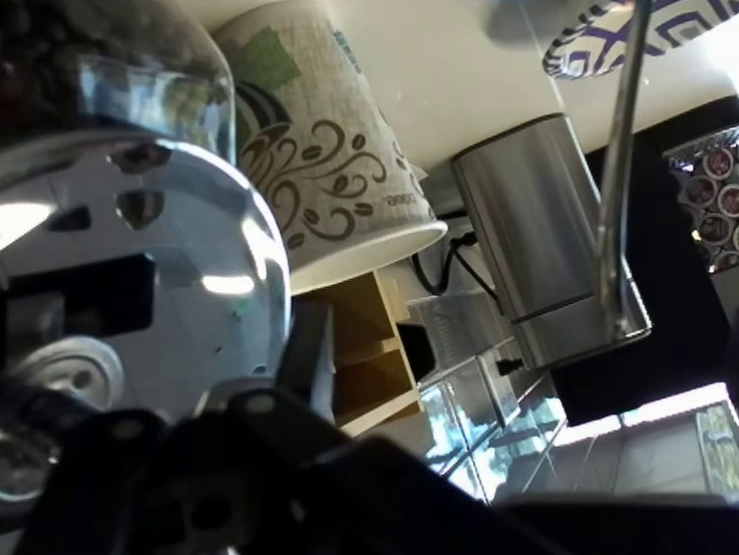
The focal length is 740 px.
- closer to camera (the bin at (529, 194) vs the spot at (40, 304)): The spot at (40, 304)
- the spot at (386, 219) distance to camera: 29.4 cm
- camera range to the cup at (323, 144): 29.8 cm
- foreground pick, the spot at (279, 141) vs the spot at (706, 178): The spot at (279, 141)
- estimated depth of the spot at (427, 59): 42.8 cm
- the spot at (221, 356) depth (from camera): 18.5 cm
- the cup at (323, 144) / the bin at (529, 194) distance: 40.1 cm
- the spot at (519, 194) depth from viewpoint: 66.7 cm
